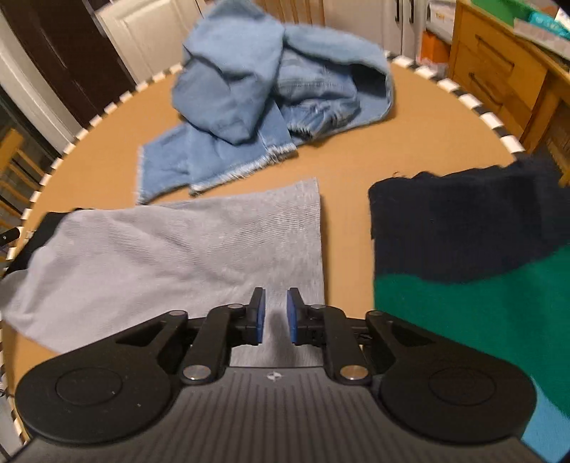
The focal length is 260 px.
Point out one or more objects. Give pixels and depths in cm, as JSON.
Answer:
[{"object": "jeans", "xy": [271, 96], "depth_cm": 27.2}, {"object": "navy-and-green garment", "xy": [470, 256], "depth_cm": 14.9}, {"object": "grey garment", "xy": [178, 256], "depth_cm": 23.6}]

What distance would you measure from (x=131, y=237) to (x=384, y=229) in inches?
9.67

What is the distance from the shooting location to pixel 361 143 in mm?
266

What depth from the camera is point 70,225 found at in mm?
277

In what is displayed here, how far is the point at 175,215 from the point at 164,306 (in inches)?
3.56

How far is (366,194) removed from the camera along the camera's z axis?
9.32 inches

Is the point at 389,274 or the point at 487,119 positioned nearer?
the point at 389,274

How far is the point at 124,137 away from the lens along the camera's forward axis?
0.39 meters

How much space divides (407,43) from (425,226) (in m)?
1.22

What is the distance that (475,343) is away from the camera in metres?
0.13

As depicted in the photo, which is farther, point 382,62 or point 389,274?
point 382,62

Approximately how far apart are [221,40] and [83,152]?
0.36 metres

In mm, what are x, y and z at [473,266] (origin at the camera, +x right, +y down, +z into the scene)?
(136, 20, 147)

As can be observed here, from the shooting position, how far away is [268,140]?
0.898 ft

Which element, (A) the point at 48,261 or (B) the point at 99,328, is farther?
(A) the point at 48,261

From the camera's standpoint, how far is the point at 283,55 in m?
0.28

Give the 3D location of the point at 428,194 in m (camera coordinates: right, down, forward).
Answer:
(0.109, -0.031, 0.168)

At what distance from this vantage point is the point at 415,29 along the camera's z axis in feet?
2.57
